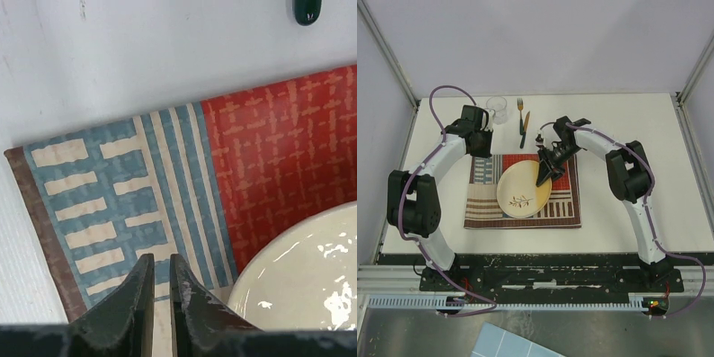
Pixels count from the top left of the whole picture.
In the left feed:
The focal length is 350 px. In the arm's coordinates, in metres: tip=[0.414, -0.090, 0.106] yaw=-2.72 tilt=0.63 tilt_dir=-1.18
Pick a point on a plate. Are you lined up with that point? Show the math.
Plate: pixel (350, 270)
Where the gripper would land if lowered straight down: (158, 212)
Offset right in the picture ≈ 0.127 m
Offset up in the picture ≈ -0.039 m
Picture right, in the arm's axes = (cos(yaw), sin(yaw)) = (cos(-2.72), sin(-2.72)) = (-0.912, -0.409)
Picture up, in the arm's axes = (-sin(yaw), cos(yaw)) = (0.409, -0.912)
Move = offset right × picture right + offset up × picture up = 0.127 × (-0.912, -0.409) + (-0.039) × (0.409, -0.912) = (-0.132, -0.016) m
New position = tip + move = (0.414, -0.090) + (-0.132, -0.016) = (0.282, -0.106) m
Length of the move = √((-0.132)² + (-0.016)²) = 0.133 m
Lined up (within 0.02 m)? 0.133 ≥ 0.02, so no
